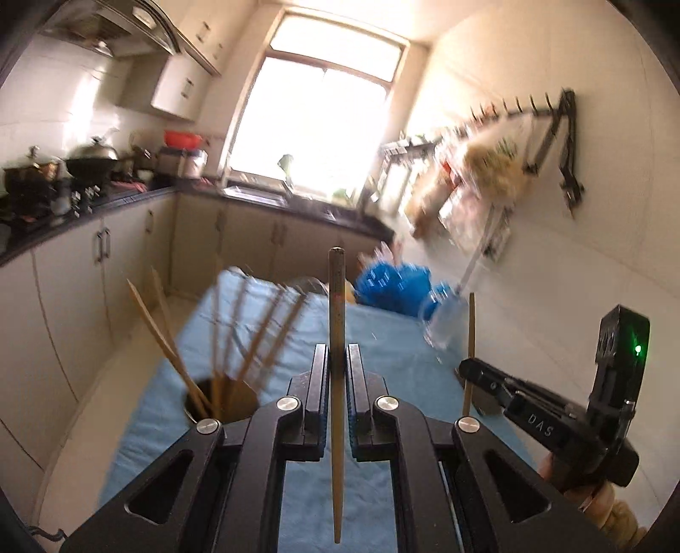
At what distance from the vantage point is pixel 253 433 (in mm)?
64

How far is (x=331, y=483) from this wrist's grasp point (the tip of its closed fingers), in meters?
0.249

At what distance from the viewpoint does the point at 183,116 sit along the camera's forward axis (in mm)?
1340

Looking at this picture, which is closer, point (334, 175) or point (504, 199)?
point (504, 199)

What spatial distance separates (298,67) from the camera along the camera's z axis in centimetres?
160.5

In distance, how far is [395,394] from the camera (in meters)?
0.460

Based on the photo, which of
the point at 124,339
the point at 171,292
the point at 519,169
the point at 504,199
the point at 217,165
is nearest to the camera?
the point at 519,169

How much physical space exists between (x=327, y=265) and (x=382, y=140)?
1.128 metres

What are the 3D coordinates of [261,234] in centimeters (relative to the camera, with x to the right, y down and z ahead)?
(-46.6, -30.4, 152.7)

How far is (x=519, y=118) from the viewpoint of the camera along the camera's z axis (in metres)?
0.585

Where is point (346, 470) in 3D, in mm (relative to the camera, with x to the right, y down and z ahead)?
(12, 245, 282)

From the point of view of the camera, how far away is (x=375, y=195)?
1.919 meters

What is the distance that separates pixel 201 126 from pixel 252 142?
0.470m

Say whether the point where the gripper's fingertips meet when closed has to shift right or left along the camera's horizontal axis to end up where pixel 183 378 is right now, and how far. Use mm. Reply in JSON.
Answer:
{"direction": "left", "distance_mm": 144}

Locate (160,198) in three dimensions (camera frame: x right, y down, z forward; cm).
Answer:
(-95.9, -46.8, 112.0)

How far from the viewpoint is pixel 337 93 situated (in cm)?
173.4

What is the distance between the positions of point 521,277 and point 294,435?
79.7 centimetres

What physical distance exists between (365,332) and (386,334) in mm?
62

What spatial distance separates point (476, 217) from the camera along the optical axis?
0.824 meters

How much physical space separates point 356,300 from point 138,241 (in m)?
1.116

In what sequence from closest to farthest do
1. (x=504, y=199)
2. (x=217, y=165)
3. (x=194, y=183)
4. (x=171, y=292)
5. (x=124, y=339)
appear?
(x=504, y=199)
(x=124, y=339)
(x=194, y=183)
(x=171, y=292)
(x=217, y=165)

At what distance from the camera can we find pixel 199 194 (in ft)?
4.477

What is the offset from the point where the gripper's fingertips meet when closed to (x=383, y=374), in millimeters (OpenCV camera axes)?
(93, 149, 374)

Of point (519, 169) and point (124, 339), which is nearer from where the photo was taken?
point (519, 169)

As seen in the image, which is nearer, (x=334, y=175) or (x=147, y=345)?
(x=147, y=345)

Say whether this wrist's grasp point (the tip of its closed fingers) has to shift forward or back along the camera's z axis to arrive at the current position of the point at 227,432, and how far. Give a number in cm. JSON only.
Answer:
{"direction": "back", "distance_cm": 6.2}

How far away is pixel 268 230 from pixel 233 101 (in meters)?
1.183
